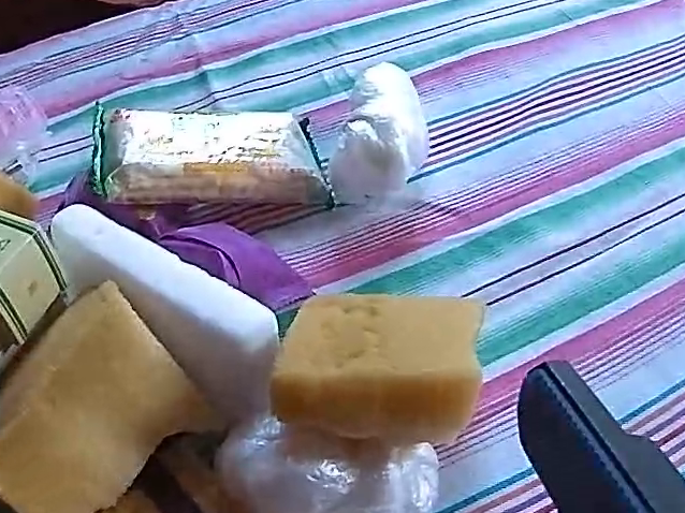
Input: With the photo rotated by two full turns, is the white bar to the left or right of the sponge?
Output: left
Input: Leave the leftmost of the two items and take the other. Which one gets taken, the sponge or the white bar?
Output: the sponge
